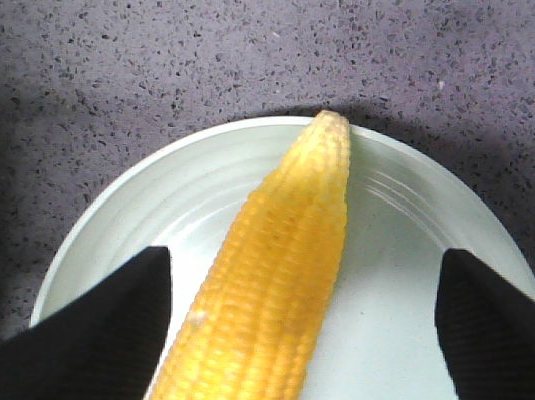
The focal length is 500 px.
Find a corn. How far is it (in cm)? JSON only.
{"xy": [239, 356], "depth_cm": 14.6}
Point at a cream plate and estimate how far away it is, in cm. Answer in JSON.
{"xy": [376, 365], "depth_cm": 20.0}
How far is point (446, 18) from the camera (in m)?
0.214
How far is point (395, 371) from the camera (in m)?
0.199
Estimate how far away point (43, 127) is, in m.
0.219
